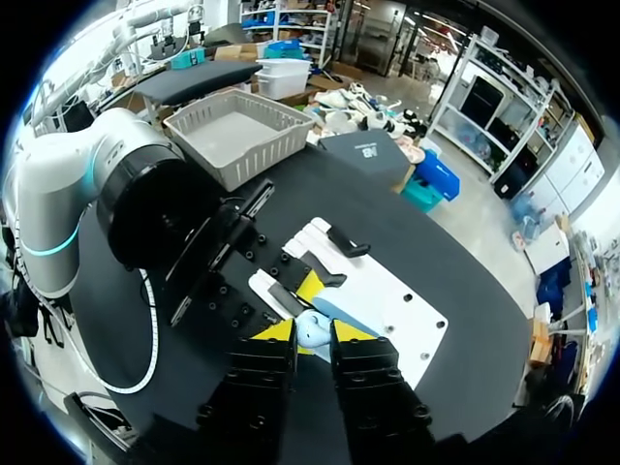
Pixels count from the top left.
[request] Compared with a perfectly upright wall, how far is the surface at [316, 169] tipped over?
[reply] 90 degrees.
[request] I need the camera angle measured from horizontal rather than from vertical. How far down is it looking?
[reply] 58 degrees.
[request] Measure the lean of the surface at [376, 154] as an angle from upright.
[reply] 78 degrees.
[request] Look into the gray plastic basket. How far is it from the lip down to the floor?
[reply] 8 cm.
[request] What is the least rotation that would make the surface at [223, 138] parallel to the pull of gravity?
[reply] 89 degrees.
